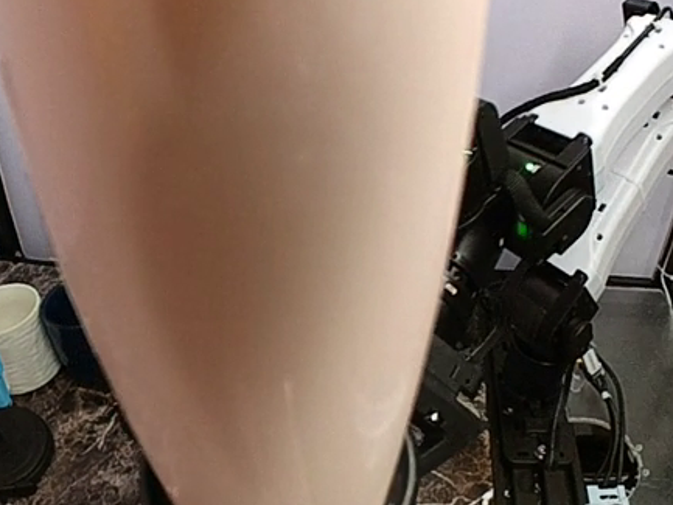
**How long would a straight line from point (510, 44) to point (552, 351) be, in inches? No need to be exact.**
Estimated: 13 in.

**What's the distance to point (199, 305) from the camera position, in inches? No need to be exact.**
Roughly 2 in from the viewpoint.

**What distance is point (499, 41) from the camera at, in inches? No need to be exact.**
About 22 in from the camera.

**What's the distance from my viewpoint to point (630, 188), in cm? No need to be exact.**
Point (630, 188) sits about 41 cm away.

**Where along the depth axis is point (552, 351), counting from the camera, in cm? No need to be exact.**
Roughly 43 cm from the viewpoint.

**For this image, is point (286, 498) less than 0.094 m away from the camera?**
Yes.

